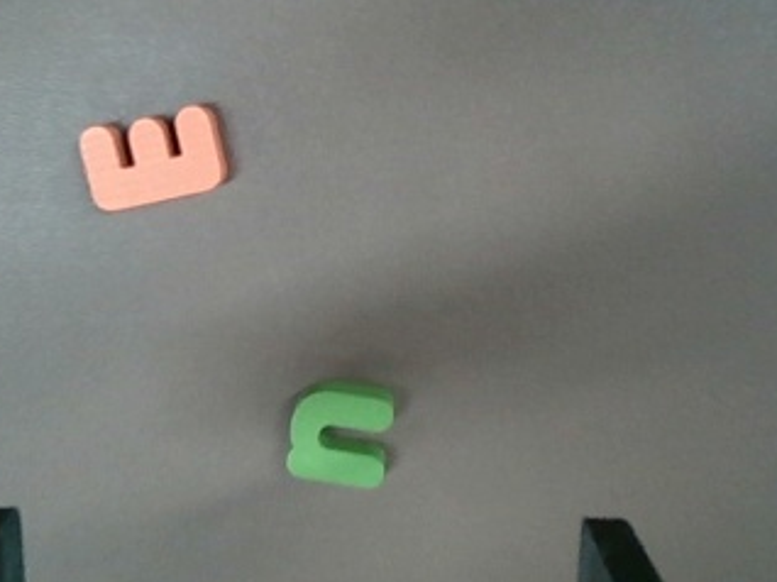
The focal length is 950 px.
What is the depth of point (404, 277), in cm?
23.3
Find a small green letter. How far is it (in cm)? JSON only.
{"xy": [311, 434], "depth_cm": 23.1}
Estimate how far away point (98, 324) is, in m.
0.235
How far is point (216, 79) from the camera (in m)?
0.227
